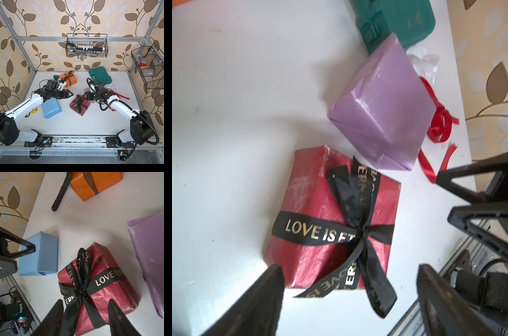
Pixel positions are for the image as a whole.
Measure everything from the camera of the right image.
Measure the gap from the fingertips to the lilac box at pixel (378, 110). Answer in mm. About 192 millimeters straight-line.
